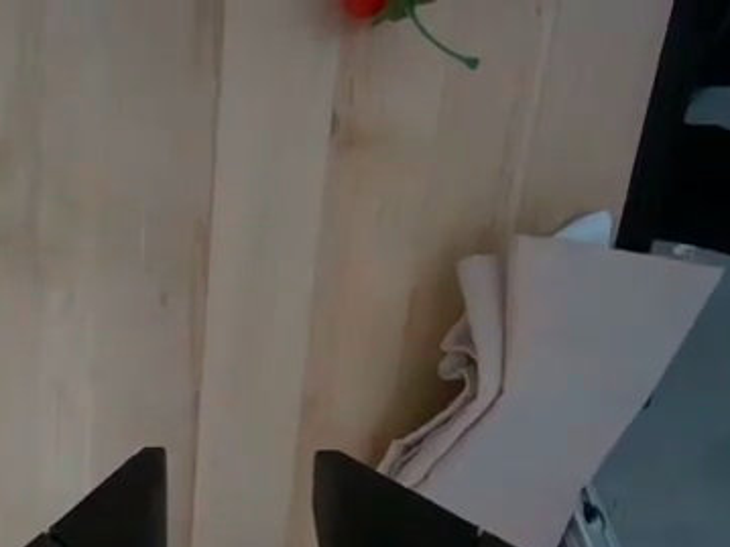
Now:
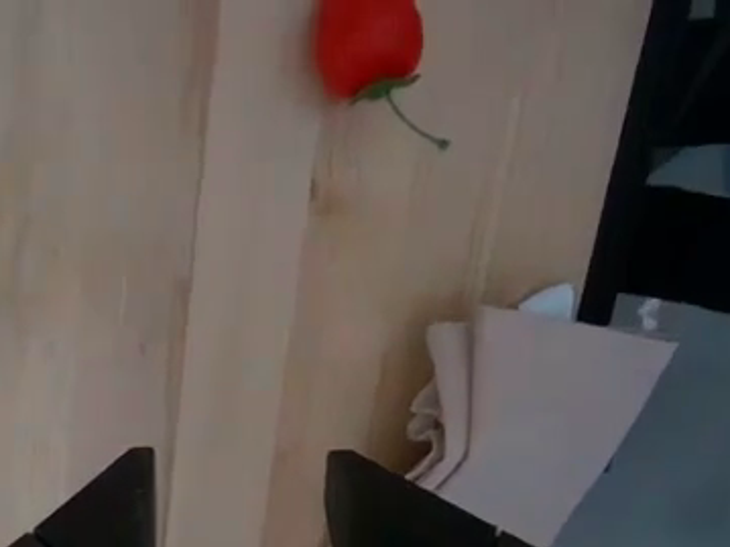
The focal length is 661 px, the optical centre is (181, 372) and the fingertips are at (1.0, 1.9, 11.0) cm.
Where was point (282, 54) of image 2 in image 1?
out of view
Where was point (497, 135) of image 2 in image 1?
[529, 51]
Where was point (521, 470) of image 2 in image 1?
[557, 408]
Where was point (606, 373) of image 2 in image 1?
[646, 303]
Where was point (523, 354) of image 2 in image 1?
[559, 286]
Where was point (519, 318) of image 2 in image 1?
[554, 246]
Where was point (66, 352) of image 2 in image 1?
[85, 304]
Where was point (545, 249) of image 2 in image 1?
[583, 174]
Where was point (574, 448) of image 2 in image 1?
[612, 383]
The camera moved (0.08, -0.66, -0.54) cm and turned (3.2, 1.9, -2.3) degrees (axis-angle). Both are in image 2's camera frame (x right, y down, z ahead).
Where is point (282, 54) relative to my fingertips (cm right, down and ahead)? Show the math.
Same point in image 1: out of view, so can't triangulate
Depth by eye ~ 25.6 cm
Right of the camera = (x - centre x) * depth / focal length = (282 - 181) * 25.6 / 661 = 3.9 cm
Down from the camera = (y - centre y) * depth / focal length = (54 - 372) * 25.6 / 661 = -12.3 cm
Offset = (right, down, depth) - fingertips = (3.9, -12.3, 25.6) - (1.0, 1.9, 11.0) = (2.9, -14.2, 14.6) cm
Between the fingers? no
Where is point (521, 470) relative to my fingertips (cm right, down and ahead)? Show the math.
Same point in image 1: (557, 408)
Lens distortion: small, but there's too little parallax to triangulate reliably
Depth by eye ~ 29.9 cm
Right of the camera = (x - centre x) * depth / focal length = (521 - 181) * 29.9 / 661 = 15.4 cm
Down from the camera = (y - centre y) * depth / focal length = (470 - 372) * 29.9 / 661 = 4.4 cm
Offset = (right, down, depth) - fingertips = (15.4, 4.4, 29.9) - (1.0, 1.9, 11.0) = (14.4, 2.5, 18.9) cm
Between the fingers? no
